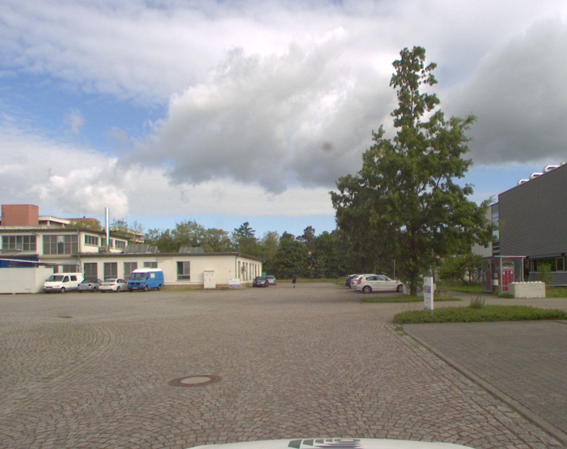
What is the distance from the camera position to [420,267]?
22744mm

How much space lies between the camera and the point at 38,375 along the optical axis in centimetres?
739

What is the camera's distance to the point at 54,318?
62.6 ft

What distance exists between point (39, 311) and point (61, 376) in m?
18.1

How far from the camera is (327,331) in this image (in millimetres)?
11359

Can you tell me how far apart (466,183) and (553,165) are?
15.4 m

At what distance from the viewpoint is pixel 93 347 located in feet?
33.8

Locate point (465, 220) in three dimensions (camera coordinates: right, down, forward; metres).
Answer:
(8.95, -0.18, 20.96)

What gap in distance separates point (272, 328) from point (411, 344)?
481 centimetres

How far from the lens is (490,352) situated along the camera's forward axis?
7.59 m

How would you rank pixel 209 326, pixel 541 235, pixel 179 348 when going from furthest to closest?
pixel 541 235
pixel 209 326
pixel 179 348

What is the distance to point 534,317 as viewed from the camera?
1235cm

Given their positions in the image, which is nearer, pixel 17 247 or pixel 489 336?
pixel 489 336

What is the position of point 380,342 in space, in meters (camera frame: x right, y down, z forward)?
(2.13, 2.53, 9.26)

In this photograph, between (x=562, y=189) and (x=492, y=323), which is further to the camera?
(x=562, y=189)

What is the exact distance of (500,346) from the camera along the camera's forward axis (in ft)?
26.8

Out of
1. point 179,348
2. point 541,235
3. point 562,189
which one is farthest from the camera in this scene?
point 541,235

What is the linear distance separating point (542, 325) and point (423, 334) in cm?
354

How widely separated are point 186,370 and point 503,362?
5213mm

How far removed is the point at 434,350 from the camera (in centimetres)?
807

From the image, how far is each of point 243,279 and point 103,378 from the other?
1982 inches

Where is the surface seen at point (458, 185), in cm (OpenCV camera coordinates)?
(916, -198, 2261)
